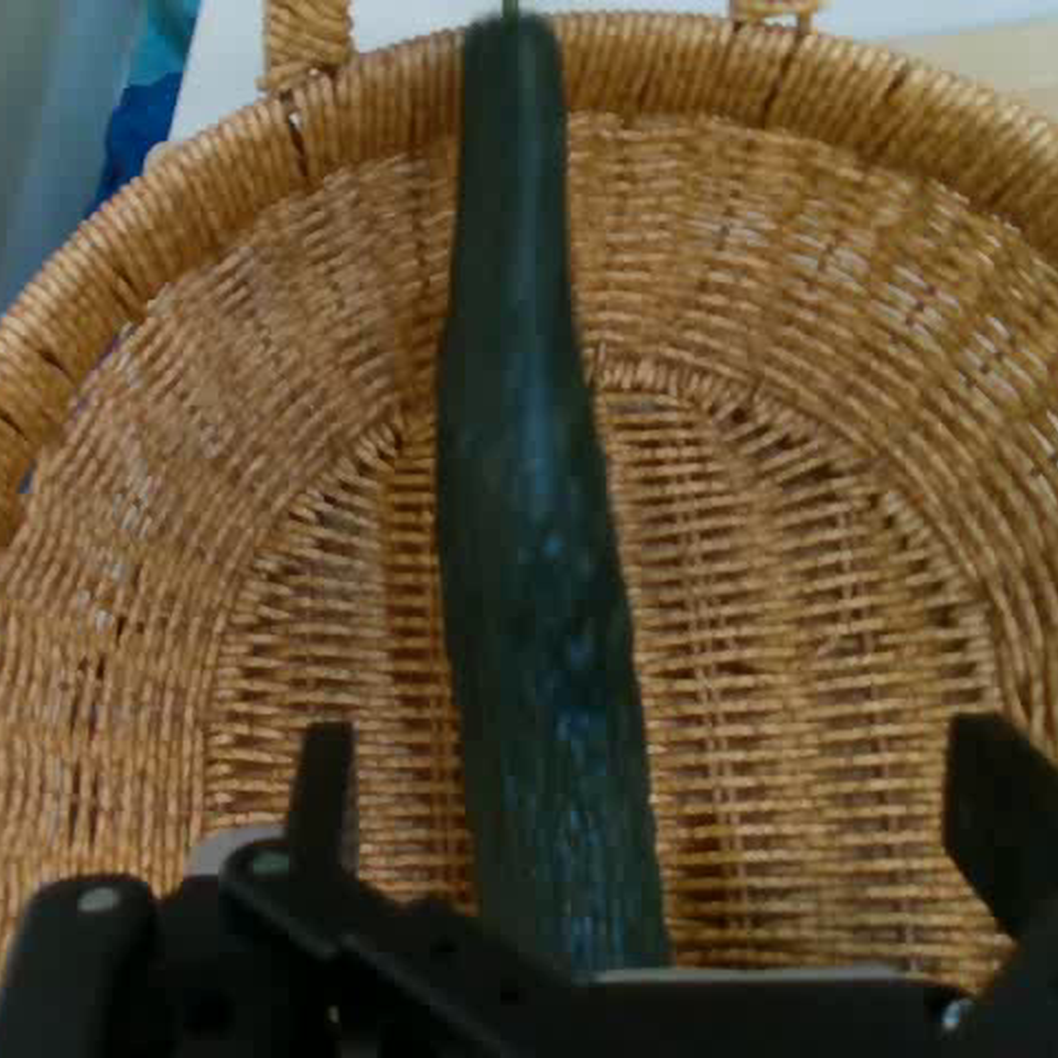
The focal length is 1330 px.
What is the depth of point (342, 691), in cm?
29.9
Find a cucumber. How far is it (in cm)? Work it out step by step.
Pixel: (538, 552)
Endpoints: (437, 502), (605, 481)
Size in pixels = √((605 − 437)² + (502 − 481)²) = 169 px
True size ≈ 3.2 cm
Depth = focal length × true size ÷ size in pixels = 1330 × 3.2 ÷ 169 = 25.2 cm
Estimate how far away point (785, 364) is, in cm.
30.1
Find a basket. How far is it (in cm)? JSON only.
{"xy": [111, 660], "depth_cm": 28.6}
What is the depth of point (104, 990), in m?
0.11
